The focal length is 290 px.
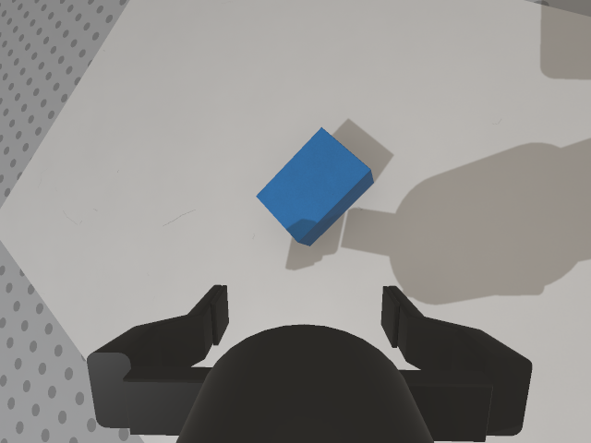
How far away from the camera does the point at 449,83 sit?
0.548 ft

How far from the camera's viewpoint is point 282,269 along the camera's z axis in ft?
0.593

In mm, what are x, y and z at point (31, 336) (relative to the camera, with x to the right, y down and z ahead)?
(-221, 96, 243)

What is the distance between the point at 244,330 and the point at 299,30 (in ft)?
0.686

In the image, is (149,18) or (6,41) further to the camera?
(6,41)

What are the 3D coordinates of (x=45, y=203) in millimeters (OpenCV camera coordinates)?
(-228, -16, 265)

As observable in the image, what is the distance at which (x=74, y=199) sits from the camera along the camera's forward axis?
25.3cm

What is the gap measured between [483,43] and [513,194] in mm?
89

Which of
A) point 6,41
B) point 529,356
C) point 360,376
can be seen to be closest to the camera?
point 360,376

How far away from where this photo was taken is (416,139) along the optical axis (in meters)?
0.168

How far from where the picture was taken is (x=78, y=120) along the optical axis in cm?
26.9

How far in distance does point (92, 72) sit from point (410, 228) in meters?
0.315

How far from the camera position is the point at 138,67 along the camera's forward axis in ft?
0.836

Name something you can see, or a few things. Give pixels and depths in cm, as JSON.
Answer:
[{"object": "block", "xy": [316, 187], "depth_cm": 15.6}]

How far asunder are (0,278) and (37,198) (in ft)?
0.266

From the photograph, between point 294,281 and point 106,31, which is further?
point 106,31

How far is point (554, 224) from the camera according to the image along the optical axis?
14.0cm

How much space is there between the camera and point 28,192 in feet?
0.904
